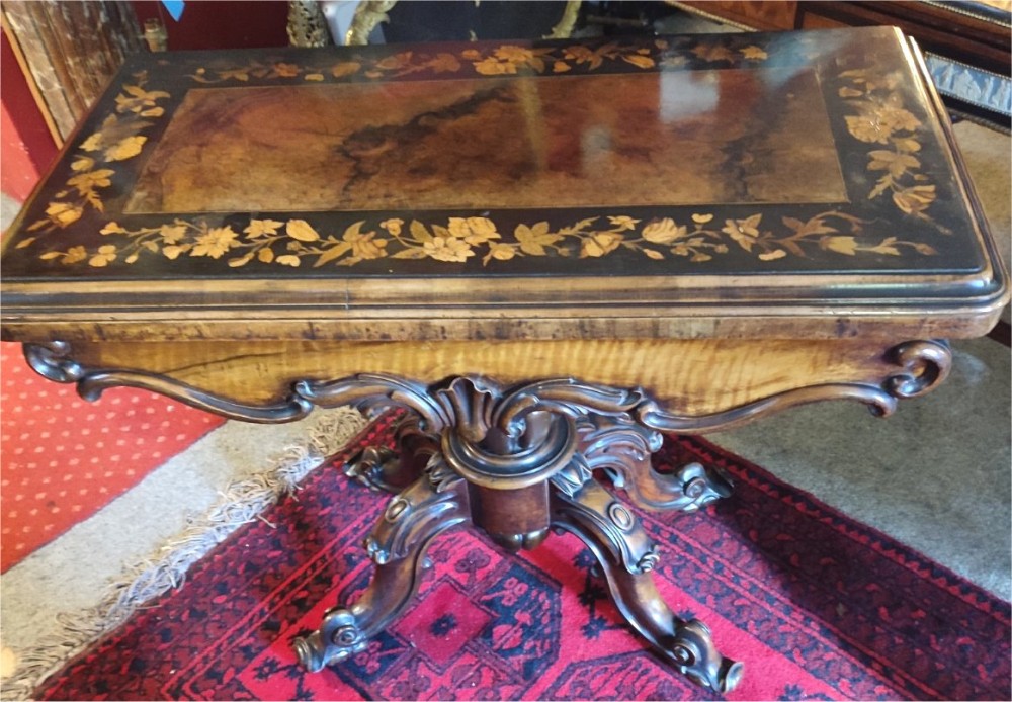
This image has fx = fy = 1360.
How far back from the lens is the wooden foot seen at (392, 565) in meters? 1.58
